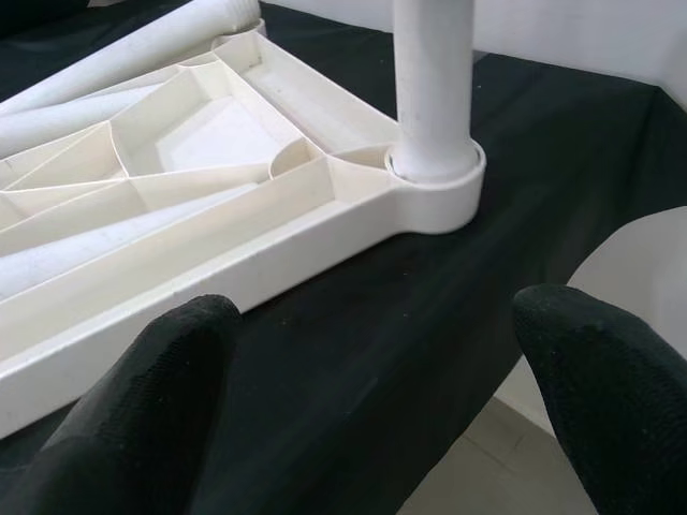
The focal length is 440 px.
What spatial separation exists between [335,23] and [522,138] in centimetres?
33.3

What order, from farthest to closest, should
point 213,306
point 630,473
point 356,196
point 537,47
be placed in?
point 537,47
point 356,196
point 213,306
point 630,473

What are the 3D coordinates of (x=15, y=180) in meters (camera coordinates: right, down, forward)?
(-0.254, -0.056, 0.329)

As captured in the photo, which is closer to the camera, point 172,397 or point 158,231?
point 172,397

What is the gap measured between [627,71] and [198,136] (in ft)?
1.215

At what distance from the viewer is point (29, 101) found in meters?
0.388

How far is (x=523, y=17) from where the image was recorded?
0.396m

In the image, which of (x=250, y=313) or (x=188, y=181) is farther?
(x=188, y=181)

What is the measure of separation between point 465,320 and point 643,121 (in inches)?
9.21

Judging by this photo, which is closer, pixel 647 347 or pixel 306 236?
pixel 647 347

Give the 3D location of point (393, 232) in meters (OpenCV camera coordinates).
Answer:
(0.027, -0.014, 0.274)

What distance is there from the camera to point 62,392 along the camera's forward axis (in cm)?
21.3

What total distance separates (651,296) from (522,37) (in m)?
0.298

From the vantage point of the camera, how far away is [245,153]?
35.7 cm

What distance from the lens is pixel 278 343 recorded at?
230 millimetres

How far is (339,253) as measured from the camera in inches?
10.29

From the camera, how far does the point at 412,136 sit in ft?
0.792

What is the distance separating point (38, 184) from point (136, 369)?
32.4 centimetres

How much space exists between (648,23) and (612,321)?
37.2 centimetres

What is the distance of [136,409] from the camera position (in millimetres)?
62

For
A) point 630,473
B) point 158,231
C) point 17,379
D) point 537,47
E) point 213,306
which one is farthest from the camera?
point 537,47

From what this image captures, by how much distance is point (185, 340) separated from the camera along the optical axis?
0.076m

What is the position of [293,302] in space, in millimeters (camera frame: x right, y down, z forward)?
(-32, 27, 249)
